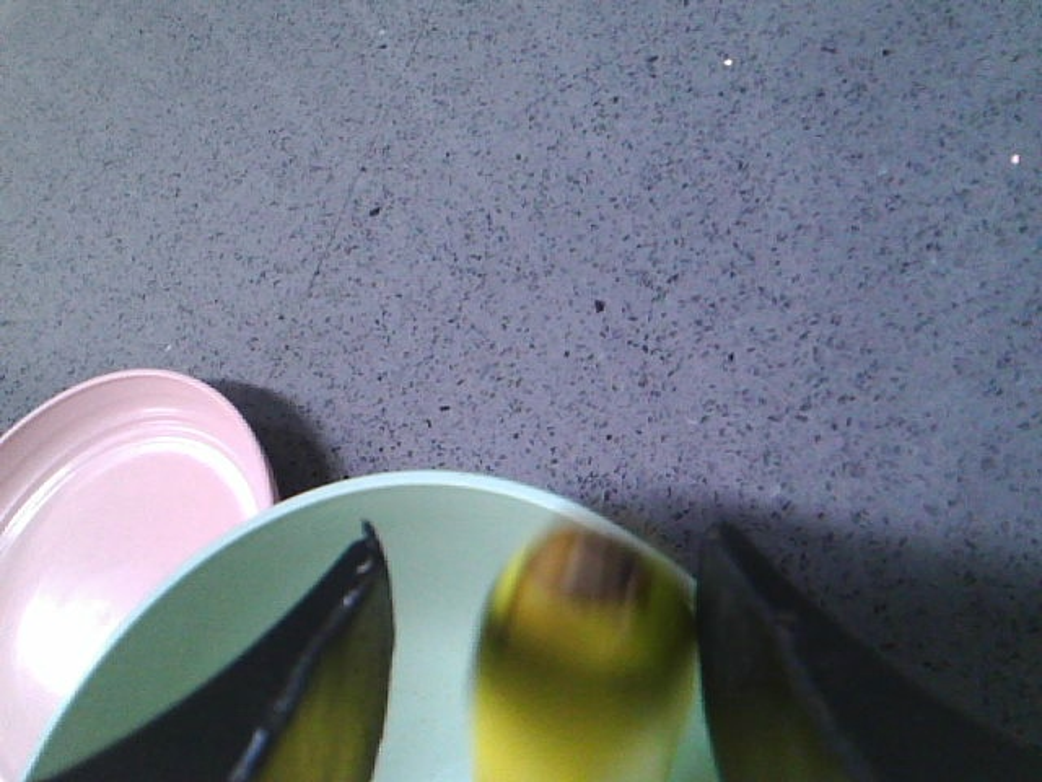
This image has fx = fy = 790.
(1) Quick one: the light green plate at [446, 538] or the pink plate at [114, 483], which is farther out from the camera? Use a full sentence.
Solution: Depth comparison of the pink plate at [114, 483] and the light green plate at [446, 538]: the farther is the pink plate.
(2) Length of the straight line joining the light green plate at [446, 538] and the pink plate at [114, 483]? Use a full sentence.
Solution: The estimated distance from the pink plate at [114, 483] to the light green plate at [446, 538] is 0.22m.
